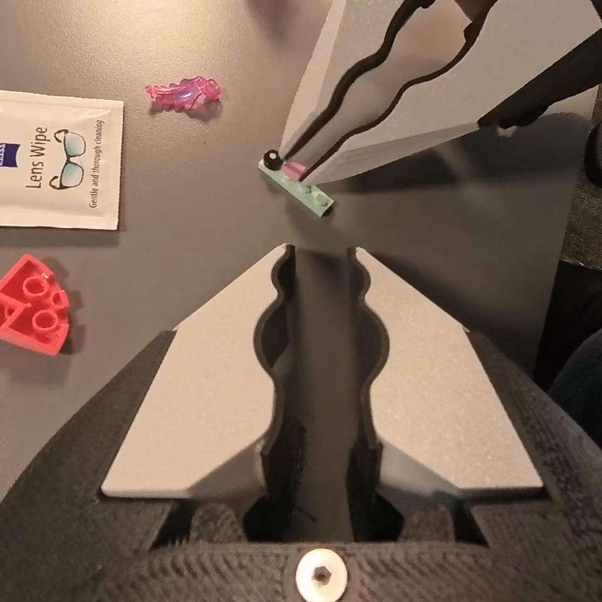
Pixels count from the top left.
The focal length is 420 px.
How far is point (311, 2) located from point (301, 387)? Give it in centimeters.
18.3
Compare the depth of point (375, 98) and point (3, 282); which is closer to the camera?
point (3, 282)
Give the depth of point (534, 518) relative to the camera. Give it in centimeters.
5.9
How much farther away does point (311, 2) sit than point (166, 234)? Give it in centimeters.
4.7
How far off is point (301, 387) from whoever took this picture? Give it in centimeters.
14.5
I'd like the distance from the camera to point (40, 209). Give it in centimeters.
14.3
